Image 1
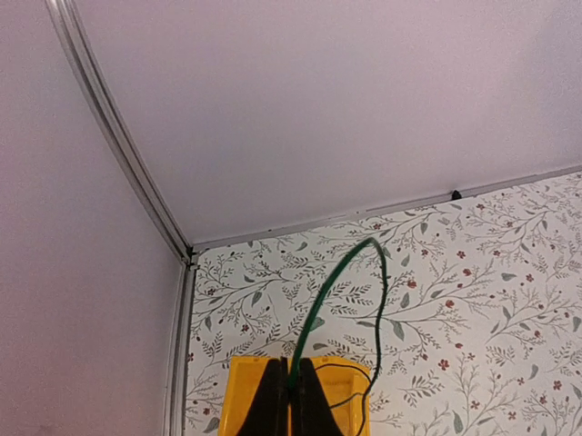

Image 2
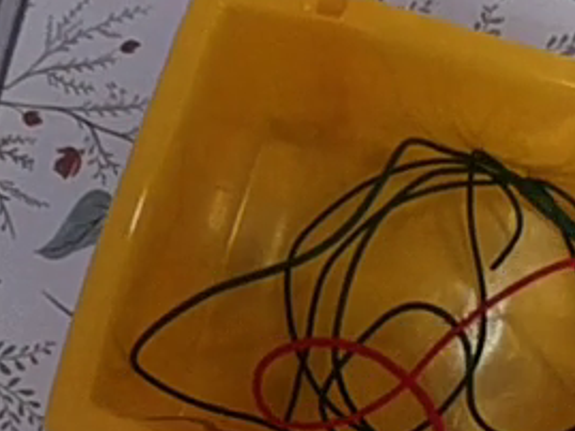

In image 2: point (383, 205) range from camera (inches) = 9.0
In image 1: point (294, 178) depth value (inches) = 22.7
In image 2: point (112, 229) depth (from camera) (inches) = 6.6
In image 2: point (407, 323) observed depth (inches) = 8.8
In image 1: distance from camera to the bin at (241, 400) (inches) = 13.8
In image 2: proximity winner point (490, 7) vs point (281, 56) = point (281, 56)
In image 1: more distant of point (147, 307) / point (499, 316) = point (147, 307)
